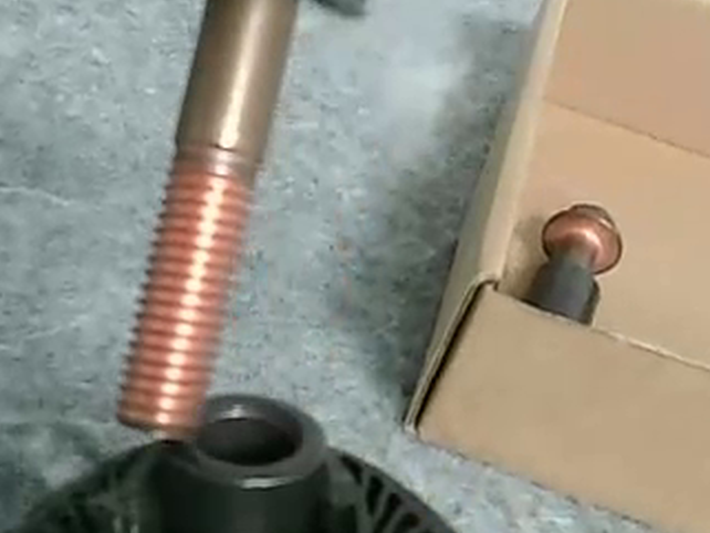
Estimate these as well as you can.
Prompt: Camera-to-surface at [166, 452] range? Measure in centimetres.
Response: roughly 11.0cm

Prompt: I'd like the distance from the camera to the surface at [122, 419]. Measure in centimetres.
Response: roughly 10.0cm

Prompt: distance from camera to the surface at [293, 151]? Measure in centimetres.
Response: roughly 28.4cm

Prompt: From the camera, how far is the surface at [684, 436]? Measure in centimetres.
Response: roughly 20.0cm

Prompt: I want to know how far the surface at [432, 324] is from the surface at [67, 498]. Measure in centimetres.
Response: roughly 15.2cm

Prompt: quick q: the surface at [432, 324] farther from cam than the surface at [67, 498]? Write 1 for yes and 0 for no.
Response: 1

